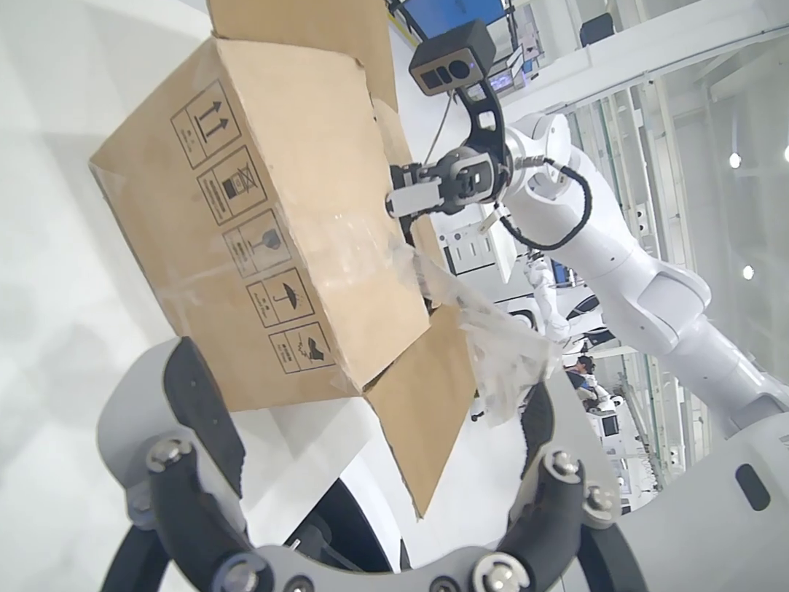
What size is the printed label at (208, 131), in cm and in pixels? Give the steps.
True size ≈ 3.4 cm
Opposite edges: (193, 98), (218, 151)
Apparent size = √((218 - 193)² + (151 - 98)²) = 59 px
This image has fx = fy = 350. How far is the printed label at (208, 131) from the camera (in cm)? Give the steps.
Distance from the camera = focal length × true size / apparent size = 350 × 3.4 / 59 = 20.2 cm
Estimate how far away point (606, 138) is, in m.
5.857
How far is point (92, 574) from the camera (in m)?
0.207
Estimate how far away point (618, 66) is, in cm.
433.9
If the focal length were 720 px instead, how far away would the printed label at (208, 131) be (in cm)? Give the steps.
Distance from the camera = focal length × true size / apparent size = 720 × 3.4 / 59 = 41.5 cm
